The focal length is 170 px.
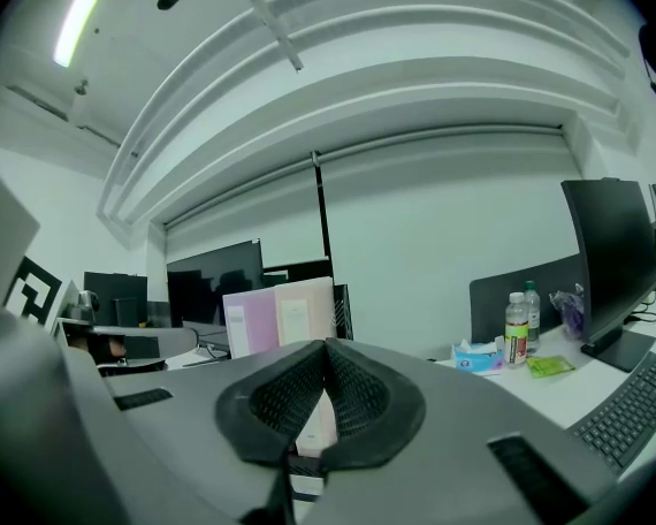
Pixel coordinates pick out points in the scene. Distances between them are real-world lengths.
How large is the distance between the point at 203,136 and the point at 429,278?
4.984ft

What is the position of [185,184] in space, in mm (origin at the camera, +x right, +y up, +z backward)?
(-1078, 576, -1019)

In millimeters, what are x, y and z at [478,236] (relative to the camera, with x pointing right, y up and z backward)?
(695, 112, -651)

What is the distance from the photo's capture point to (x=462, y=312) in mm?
665

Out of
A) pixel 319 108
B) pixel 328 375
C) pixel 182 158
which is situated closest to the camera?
pixel 328 375

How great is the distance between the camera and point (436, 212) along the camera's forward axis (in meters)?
0.72

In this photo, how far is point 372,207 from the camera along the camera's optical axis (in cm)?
81.5

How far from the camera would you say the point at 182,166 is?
958 millimetres

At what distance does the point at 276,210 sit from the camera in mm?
988

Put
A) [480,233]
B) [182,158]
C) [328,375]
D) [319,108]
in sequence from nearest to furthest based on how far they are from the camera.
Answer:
1. [328,375]
2. [480,233]
3. [319,108]
4. [182,158]

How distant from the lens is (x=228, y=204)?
1.11 meters

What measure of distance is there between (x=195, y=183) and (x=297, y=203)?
31.40 inches

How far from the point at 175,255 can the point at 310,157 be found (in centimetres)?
152.4

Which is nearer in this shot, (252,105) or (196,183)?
(252,105)

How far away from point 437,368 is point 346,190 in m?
0.90

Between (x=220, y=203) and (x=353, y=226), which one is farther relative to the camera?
(x=220, y=203)

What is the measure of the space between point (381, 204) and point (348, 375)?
32.85 inches

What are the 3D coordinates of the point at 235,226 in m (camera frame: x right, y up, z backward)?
(-0.634, 0.244, -1.087)

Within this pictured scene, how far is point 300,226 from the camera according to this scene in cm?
93.6

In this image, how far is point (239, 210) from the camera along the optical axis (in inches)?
42.44

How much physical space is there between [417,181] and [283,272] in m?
0.85

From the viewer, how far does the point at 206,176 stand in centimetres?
93.7

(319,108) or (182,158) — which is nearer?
(319,108)
